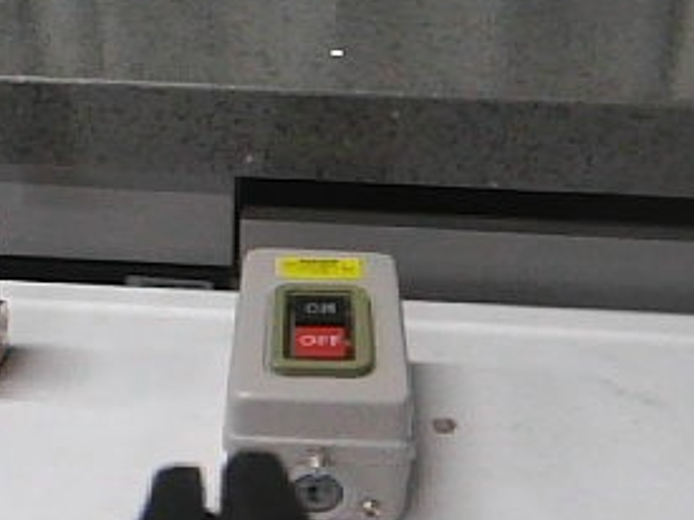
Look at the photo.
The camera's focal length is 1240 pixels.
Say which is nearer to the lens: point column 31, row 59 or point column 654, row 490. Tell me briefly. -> Point column 654, row 490, by the look of it.
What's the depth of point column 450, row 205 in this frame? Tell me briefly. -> 0.525 meters from the camera.
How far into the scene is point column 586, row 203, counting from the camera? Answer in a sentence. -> It's 0.522 meters away.
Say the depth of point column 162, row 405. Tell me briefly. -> Estimated at 0.459 meters.
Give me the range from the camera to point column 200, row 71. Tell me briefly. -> 0.503 meters.
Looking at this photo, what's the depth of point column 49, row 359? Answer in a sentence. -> The camera is 0.479 meters from point column 49, row 359.
